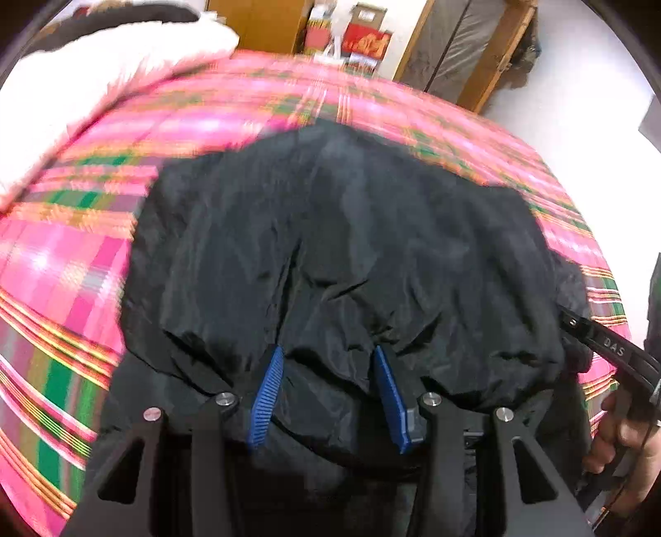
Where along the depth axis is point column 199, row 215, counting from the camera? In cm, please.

Approximately 13.5 cm.

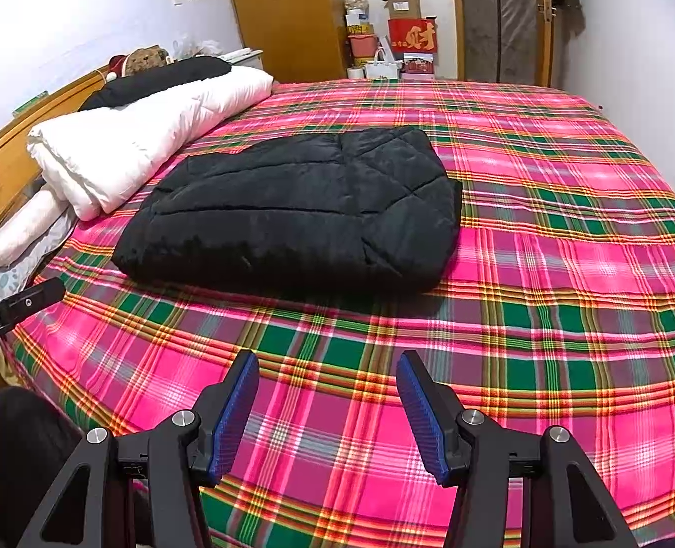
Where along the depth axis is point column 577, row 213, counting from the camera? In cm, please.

Approximately 40.8 cm.

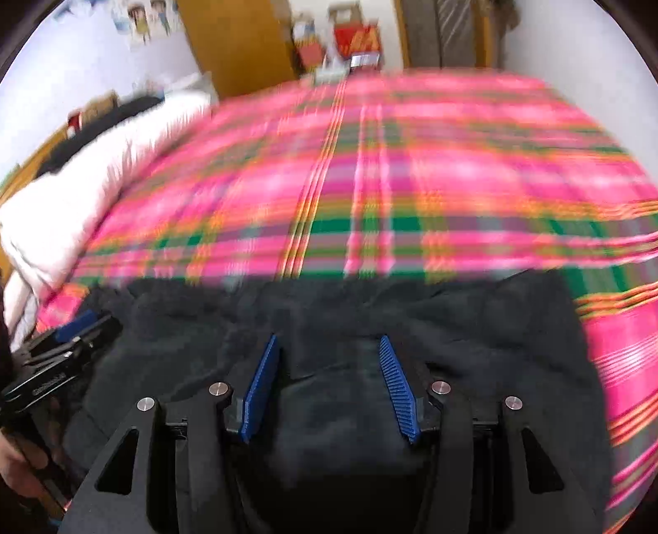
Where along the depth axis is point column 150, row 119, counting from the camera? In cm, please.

Approximately 60.3 cm.

